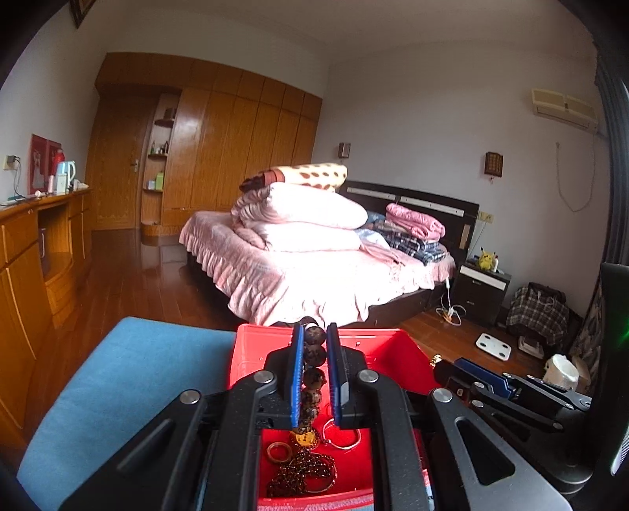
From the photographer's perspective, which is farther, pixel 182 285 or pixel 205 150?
pixel 205 150

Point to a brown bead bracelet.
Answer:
[312,370]

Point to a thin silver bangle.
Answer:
(342,433)

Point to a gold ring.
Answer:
(279, 452)

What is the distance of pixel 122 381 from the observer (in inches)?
8.29

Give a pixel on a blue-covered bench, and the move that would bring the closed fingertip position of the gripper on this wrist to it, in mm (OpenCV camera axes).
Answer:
(130, 385), offset (-232, 115, 81)

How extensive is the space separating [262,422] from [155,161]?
3.61 meters

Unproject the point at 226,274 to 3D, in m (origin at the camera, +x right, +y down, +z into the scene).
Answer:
(-0.449, 0.033, 1.178)

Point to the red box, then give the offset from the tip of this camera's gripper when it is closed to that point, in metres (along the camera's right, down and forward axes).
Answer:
[251, 355], offset (-0.089, 0.089, 0.186)

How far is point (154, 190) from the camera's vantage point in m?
2.60

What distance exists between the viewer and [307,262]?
3.470 feet

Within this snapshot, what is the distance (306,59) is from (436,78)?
88.59 inches

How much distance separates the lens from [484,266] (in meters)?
1.72

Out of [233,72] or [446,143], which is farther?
[233,72]

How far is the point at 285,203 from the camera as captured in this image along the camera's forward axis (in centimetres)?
103.4

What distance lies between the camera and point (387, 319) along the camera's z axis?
4.765 ft

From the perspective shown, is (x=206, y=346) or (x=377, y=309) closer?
(x=206, y=346)

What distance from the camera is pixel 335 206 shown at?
1241 mm

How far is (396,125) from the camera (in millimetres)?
2578

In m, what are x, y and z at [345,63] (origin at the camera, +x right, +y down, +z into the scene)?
(0.524, -3.476, 3.001)

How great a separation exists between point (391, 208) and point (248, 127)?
8.196 ft

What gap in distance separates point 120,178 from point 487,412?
3978 millimetres
